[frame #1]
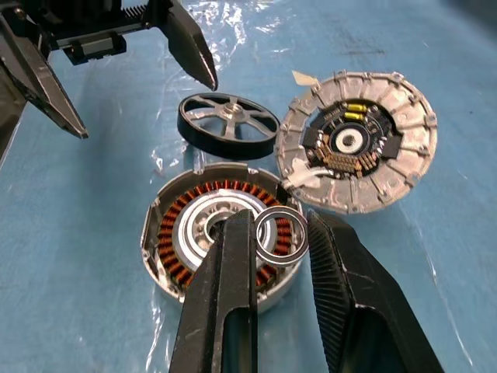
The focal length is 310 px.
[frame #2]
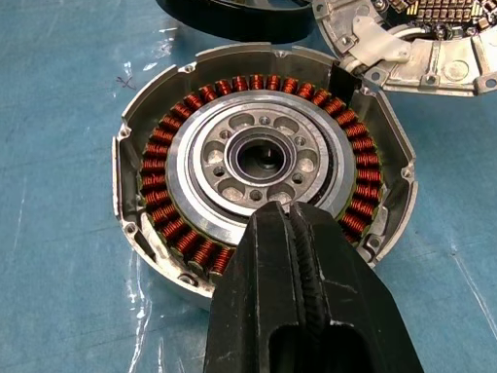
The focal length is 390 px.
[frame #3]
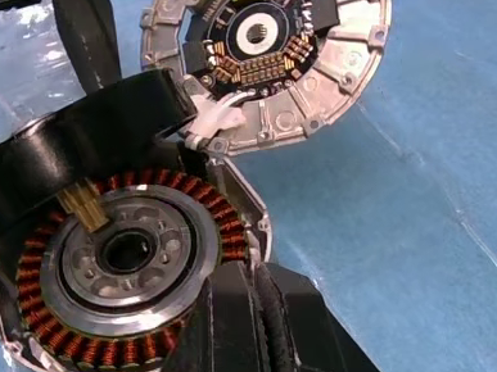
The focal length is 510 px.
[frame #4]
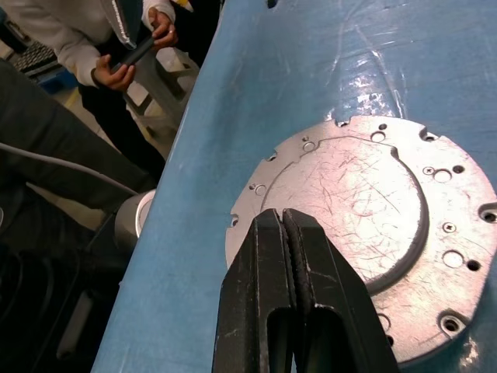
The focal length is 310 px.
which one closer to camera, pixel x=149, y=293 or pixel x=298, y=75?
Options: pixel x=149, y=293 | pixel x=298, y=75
pixel x=149, y=293
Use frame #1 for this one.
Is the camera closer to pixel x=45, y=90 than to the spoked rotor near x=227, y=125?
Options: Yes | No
Yes
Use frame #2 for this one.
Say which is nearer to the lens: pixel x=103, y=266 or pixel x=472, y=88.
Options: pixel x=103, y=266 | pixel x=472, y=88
pixel x=472, y=88
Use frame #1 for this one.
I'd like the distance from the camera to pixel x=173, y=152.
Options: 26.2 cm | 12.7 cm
26.2 cm
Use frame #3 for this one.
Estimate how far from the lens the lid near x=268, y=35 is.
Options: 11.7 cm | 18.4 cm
18.4 cm
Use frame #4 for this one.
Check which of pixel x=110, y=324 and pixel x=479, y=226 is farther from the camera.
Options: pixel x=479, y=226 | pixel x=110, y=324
pixel x=110, y=324
